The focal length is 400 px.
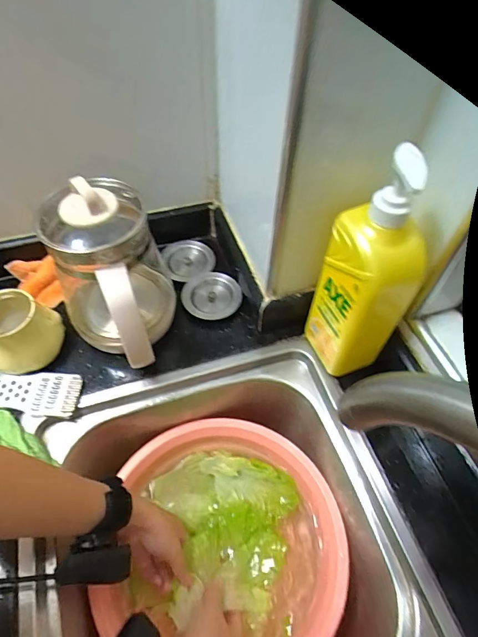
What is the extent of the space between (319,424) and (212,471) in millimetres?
179

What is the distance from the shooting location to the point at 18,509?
330mm

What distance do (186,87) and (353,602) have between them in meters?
0.69

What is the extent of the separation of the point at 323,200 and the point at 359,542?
41.4cm

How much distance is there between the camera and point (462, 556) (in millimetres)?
487

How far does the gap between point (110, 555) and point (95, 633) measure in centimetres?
10.0

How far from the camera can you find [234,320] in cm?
56.8

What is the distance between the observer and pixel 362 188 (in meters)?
0.47

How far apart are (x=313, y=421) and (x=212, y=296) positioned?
0.23m

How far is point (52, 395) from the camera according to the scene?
494mm

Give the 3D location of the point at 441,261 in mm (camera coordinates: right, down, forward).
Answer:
(201, -56, 394)

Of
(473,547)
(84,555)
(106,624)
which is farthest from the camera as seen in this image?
(473,547)

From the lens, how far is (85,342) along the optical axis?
0.52 m

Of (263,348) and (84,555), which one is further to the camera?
(263,348)

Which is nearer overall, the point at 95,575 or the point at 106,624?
the point at 95,575

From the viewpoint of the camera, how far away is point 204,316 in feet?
1.83

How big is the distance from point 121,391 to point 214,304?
0.18 metres

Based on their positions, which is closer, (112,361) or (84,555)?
(84,555)

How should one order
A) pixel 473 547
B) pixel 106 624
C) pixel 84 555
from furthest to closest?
pixel 473 547, pixel 106 624, pixel 84 555

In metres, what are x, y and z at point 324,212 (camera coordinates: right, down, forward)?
(0.102, -0.127, 0.476)

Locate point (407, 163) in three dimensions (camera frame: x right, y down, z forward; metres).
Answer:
(0.133, -0.122, 0.314)

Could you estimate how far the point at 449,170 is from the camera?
14.93 inches

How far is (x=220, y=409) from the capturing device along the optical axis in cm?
59.6
